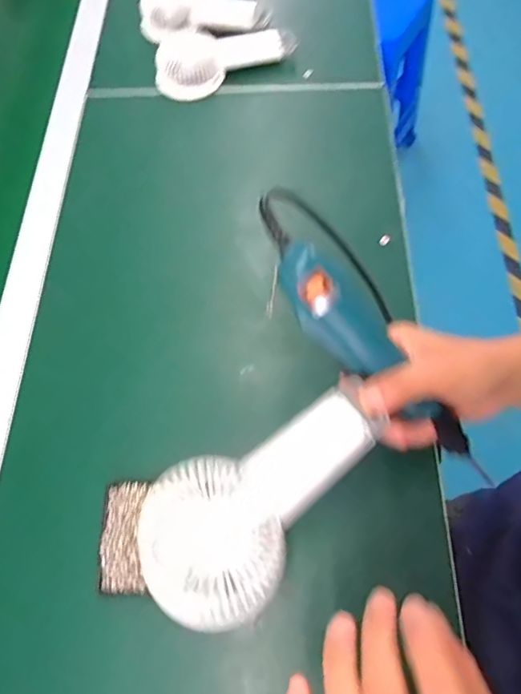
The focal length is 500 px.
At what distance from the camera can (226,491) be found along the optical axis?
30.6cm

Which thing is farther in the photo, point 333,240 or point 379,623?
point 333,240

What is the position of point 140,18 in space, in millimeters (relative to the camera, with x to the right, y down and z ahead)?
(-167, -460, 704)

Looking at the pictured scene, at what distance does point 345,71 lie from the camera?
4.864 ft

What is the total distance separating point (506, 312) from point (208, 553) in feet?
4.62

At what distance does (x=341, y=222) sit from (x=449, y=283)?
812 millimetres

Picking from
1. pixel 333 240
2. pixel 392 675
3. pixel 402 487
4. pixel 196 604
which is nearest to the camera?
pixel 392 675

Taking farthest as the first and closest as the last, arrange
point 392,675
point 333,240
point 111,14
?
point 111,14
point 333,240
point 392,675

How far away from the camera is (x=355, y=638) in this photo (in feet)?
0.77

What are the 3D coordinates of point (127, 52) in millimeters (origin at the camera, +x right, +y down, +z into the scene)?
(-185, -410, 702)

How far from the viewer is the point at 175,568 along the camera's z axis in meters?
0.29

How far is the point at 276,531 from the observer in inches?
11.84

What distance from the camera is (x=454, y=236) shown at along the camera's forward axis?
148.3 centimetres

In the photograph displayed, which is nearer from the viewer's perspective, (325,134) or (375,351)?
(375,351)

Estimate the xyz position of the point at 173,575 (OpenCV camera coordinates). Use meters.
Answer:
(-0.051, 0.133, 0.293)

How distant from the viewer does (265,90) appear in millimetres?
672

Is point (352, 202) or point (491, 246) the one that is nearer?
point (352, 202)

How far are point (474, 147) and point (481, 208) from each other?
0.586 ft

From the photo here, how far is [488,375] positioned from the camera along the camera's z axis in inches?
14.09

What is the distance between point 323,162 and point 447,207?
89.2 centimetres

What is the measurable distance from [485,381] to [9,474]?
410 millimetres

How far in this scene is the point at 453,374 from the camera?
35.3cm

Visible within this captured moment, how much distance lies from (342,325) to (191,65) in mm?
481
